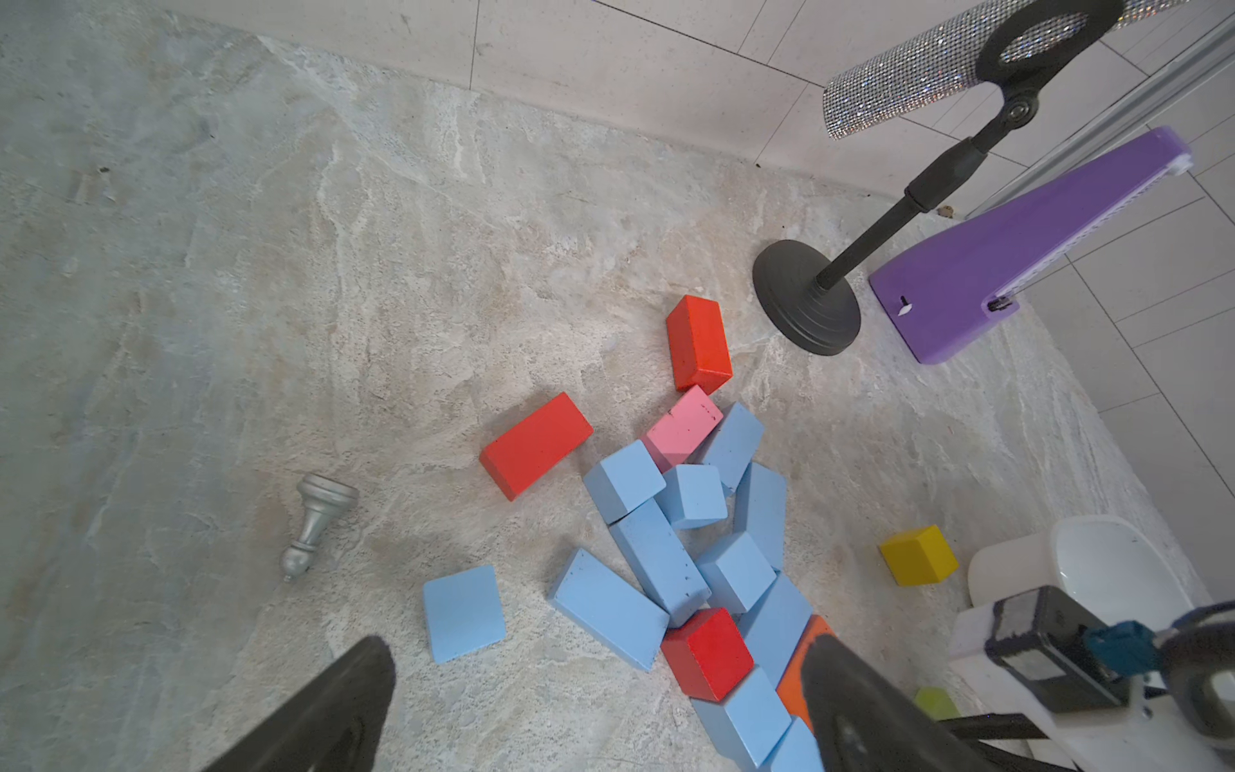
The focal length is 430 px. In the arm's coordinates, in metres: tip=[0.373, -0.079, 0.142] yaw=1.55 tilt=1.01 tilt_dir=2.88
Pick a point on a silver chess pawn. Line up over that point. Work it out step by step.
Silver chess pawn: at (314, 528)
Spot straight below the gripper: (499, 652)
Error right in the picture ≈ -0.085 m
Error up in the picture ≈ 0.043 m
Picture right, in the arm's axes = (cos(yaw), sin(yaw)) = (cos(1.55), sin(1.55)) = (0.021, 1.000)
Picture up, in the arm's axes = (-sin(yaw), cos(yaw)) = (-1.000, 0.021)
Move = error right × picture right + error up × picture up = -0.085 × (0.021, 1.000) + 0.043 × (-1.000, 0.021) = (-0.045, -0.084) m
New position = tip + move = (0.373, -0.079) + (-0.045, -0.084) = (0.328, -0.163) m
Distance to move = √((-0.045)² + (-0.084)²) = 0.095 m
Lined up to begin with (within 0.02 m)? 0.095 ≥ 0.02, so no
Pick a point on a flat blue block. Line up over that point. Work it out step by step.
Flat blue block: at (466, 611)
Spot straight below the gripper: (499, 652)
Error right in the picture ≈ -0.019 m
Error up in the picture ≈ 0.014 m
Picture right, in the arm's axes = (cos(yaw), sin(yaw)) = (cos(1.55), sin(1.55)) = (0.021, 1.000)
Picture up, in the arm's axes = (-sin(yaw), cos(yaw)) = (-1.000, 0.021)
Move = error right × picture right + error up × picture up = -0.019 × (0.021, 1.000) + 0.014 × (-1.000, 0.021) = (-0.014, -0.019) m
New position = tip + move = (0.373, -0.079) + (-0.014, -0.019) = (0.359, -0.098) m
Distance to move = √((-0.014)² + (-0.019)²) = 0.024 m
Lined up to begin with (within 0.02 m)? 0.024 ≥ 0.02, so no
